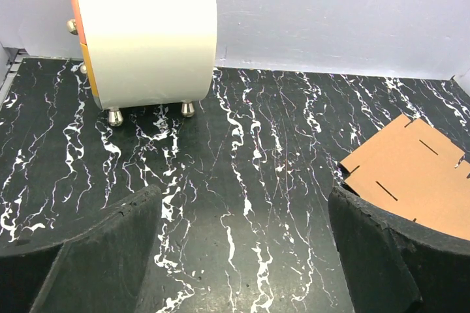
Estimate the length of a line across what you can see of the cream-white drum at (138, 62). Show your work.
Actual span ≈ 16.9 cm
Edges: (85, 62), (213, 62)
Span in the image = 213 - 85 = 128 px
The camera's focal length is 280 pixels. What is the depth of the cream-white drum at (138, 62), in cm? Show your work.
Distance from the camera = focal length * actual span / span in the image = 280 * 16.9 / 128 = 37.0 cm
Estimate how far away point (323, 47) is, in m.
0.682
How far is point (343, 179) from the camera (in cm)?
51.6
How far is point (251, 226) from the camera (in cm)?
42.5
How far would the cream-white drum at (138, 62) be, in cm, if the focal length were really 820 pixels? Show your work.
Distance from the camera = focal length * actual span / span in the image = 820 * 16.9 / 128 = 108.3 cm
